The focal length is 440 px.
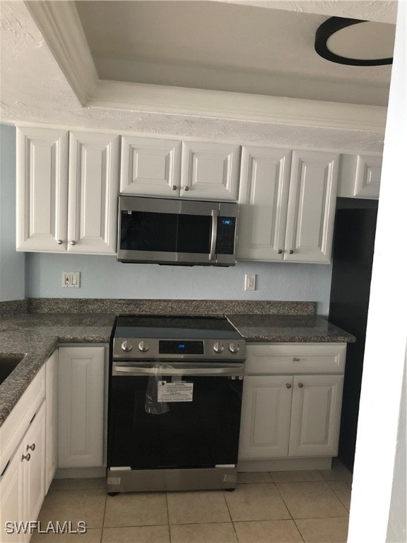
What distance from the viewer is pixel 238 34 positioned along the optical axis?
6.34 ft

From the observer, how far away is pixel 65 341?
2.42 meters

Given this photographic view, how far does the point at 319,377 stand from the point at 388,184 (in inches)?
88.9

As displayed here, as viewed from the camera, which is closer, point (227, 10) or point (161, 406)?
point (227, 10)

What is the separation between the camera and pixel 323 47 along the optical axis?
73.0 inches

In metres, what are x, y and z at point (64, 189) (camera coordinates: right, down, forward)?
(-0.83, -0.49, 2.60)

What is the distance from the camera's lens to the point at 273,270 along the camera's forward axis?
3.17 meters

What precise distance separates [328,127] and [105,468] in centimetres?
234

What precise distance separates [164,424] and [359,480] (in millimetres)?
1899

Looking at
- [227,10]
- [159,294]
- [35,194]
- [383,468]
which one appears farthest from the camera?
[159,294]

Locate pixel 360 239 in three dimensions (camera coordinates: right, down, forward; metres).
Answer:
(1.01, -0.21, 2.79)

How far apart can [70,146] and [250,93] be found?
1083mm

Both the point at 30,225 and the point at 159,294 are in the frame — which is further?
the point at 159,294

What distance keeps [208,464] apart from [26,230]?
175 centimetres

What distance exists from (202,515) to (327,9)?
7.71 feet

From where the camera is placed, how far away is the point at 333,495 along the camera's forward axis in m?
2.58

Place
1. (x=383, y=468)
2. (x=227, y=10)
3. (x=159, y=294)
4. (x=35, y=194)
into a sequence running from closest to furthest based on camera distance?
(x=383, y=468) < (x=227, y=10) < (x=35, y=194) < (x=159, y=294)

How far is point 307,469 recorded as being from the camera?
112 inches

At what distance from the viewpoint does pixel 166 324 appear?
2766 millimetres

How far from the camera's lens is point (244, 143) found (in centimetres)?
271

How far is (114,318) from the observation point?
9.43ft

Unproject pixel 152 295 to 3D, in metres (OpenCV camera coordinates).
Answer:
(-0.35, 0.17, 3.07)

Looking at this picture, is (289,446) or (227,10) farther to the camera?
(289,446)
